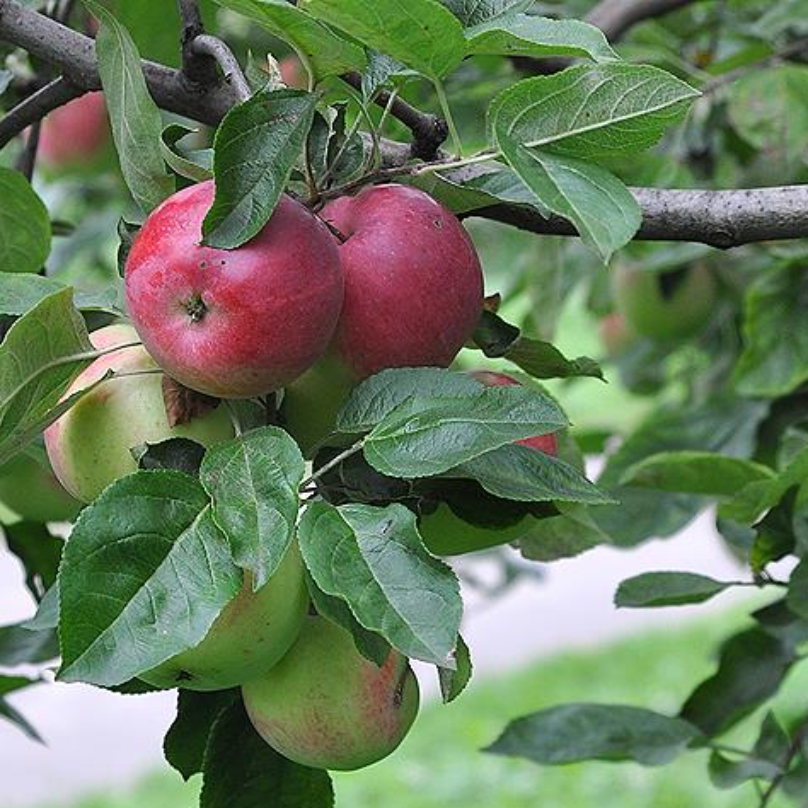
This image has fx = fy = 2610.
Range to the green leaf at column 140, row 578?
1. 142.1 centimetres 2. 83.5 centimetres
2

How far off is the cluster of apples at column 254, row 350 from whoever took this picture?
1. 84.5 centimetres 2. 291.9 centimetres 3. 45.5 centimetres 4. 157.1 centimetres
1

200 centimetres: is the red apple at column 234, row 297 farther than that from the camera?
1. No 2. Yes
1

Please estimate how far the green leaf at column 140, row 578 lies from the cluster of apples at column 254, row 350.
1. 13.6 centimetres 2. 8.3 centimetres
2

